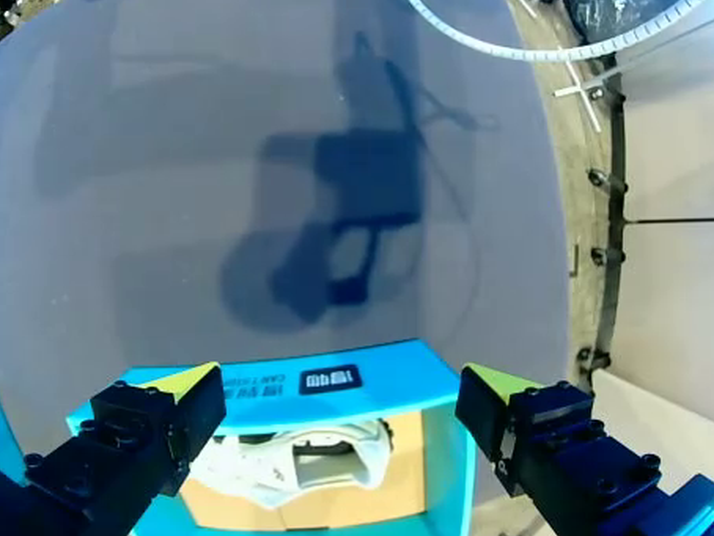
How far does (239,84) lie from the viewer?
1.068 feet

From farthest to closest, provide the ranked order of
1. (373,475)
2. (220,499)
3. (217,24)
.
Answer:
1. (220,499)
2. (217,24)
3. (373,475)

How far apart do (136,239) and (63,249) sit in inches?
5.12

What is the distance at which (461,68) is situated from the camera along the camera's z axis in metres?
0.356

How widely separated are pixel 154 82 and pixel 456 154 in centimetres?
38.6

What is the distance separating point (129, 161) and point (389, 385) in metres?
0.378

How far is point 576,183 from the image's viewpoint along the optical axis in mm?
1246

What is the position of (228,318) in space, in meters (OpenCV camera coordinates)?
(-0.142, 0.058, 0.349)

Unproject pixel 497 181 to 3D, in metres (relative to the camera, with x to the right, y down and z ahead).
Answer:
(0.174, -0.104, 0.374)

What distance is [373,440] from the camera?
0.909 ft

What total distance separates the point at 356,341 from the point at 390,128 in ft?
0.803

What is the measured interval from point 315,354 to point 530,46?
1639 millimetres

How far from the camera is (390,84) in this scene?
347 millimetres

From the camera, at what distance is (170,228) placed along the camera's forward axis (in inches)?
13.06

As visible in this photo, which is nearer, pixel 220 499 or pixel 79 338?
pixel 79 338

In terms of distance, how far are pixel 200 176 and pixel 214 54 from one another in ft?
0.523

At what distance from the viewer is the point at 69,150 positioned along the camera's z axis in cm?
30.0

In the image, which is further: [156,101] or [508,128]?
[508,128]

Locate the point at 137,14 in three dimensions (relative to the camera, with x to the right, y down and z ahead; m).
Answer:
(-0.312, -0.355, 0.290)

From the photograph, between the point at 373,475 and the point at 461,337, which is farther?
the point at 461,337

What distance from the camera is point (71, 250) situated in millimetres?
315

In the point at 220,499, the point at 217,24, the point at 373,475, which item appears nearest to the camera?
the point at 373,475

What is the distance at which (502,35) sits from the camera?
35.8cm
